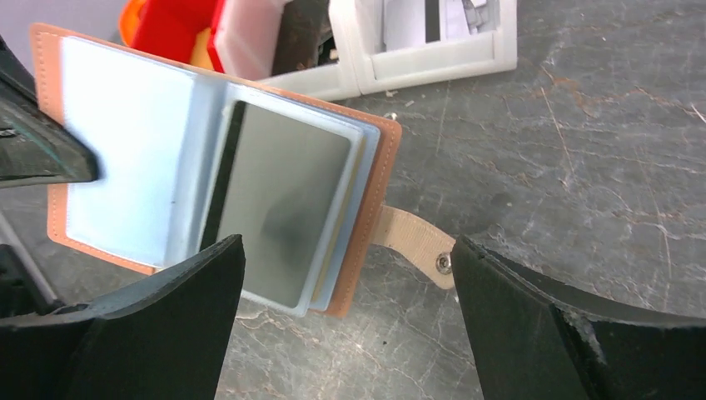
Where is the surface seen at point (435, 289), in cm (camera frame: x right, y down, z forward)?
(5.8, 6.2, 25.1)

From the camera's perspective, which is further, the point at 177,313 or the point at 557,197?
the point at 557,197

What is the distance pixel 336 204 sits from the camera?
0.15 meters

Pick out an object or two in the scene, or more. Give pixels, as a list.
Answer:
- clear sleeve (124, 178)

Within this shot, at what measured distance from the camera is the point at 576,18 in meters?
0.28

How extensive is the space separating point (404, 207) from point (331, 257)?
132mm

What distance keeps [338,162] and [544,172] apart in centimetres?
17.7

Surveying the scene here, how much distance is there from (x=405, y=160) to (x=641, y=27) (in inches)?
7.69

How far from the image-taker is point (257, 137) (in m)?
0.15

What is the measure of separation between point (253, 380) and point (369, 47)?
27.9 cm

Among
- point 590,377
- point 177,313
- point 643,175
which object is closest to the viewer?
point 590,377

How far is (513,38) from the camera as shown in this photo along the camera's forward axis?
0.25 m

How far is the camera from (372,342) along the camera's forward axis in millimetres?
253

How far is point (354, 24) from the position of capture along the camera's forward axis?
10.69 inches

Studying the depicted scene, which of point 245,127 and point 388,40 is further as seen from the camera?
point 388,40

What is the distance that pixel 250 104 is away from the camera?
0.15m

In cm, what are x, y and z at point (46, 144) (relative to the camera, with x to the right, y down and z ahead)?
(-13.2, -2.4, 15.4)

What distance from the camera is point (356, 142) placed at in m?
0.14
